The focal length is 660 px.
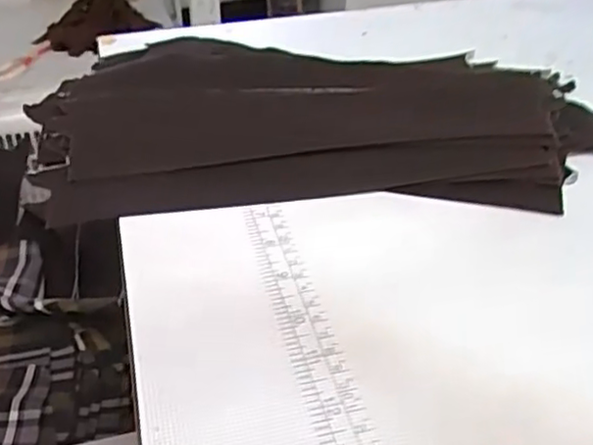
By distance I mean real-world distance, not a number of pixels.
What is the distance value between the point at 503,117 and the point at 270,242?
165 mm

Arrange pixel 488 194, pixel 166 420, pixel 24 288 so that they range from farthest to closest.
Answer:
1. pixel 24 288
2. pixel 488 194
3. pixel 166 420

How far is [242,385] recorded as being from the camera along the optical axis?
0.888 ft

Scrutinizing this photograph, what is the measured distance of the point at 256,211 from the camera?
36.3 cm

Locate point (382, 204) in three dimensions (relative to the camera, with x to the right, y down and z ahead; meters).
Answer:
(0.048, -0.010, 0.370)

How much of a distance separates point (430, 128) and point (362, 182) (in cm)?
5.4

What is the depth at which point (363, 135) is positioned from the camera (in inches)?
15.22

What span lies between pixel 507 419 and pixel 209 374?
120 millimetres

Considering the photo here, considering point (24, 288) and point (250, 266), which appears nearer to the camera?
point (250, 266)

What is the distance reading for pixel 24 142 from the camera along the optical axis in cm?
70.7

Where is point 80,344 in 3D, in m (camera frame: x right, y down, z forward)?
(-0.174, 0.099, 0.527)

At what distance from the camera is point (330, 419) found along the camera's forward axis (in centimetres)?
26.0

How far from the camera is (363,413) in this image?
26.3 cm

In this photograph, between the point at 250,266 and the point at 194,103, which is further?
the point at 194,103

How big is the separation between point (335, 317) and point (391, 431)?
62 mm

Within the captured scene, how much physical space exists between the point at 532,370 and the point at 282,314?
0.110 metres

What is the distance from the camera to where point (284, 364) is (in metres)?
0.279

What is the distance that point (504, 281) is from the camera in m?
0.321

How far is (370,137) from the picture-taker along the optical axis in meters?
0.385

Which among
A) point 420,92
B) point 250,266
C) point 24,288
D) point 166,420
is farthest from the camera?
point 24,288

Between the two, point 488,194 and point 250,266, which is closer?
point 250,266

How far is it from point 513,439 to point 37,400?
0.361 meters

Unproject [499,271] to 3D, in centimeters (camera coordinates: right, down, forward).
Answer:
(10.0, 2.4, 32.7)
